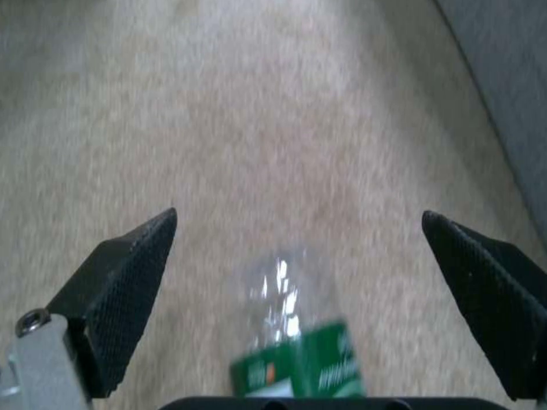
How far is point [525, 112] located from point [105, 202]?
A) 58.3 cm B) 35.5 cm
B

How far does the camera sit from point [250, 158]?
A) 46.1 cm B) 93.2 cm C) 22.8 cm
C

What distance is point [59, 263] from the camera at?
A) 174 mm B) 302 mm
A

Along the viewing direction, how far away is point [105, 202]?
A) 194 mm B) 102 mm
A

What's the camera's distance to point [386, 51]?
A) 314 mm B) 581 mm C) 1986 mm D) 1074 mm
A

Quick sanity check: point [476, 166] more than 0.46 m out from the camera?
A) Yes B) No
B

